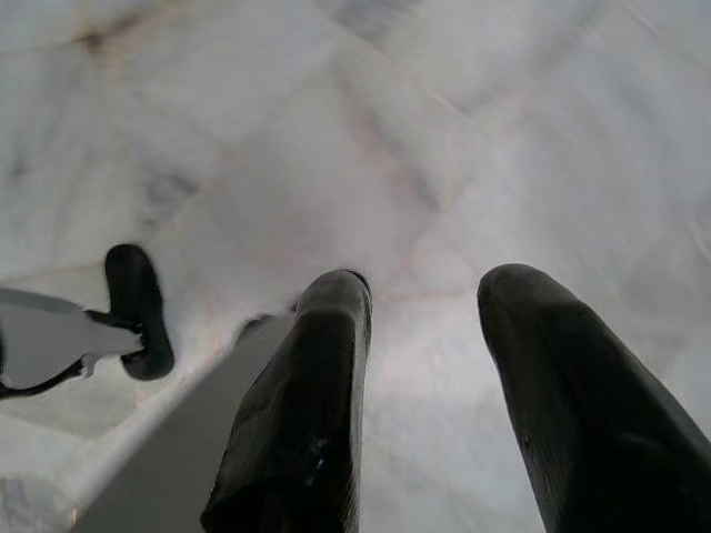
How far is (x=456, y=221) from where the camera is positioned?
0.63 meters

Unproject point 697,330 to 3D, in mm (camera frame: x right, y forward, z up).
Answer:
(489, 641, -98)

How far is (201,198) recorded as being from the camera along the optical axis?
0.64 meters

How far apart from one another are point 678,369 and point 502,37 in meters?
0.53

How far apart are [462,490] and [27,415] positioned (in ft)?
2.15

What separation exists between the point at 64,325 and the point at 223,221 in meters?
0.25

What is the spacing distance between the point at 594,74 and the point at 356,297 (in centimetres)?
67.5

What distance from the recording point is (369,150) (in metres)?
0.63

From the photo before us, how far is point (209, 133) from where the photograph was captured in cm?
63.1

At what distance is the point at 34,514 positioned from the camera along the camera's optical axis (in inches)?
26.85

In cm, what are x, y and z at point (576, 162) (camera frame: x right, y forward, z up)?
(30.8, 62.5, 13.8)

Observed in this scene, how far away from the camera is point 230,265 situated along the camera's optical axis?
64.4 cm

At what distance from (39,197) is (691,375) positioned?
973 millimetres

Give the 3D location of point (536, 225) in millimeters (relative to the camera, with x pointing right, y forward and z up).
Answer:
(254, 631, 50)

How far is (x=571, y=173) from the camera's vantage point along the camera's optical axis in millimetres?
626

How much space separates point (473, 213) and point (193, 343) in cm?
44.3

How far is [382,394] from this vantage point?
0.65 metres

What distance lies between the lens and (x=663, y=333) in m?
0.64
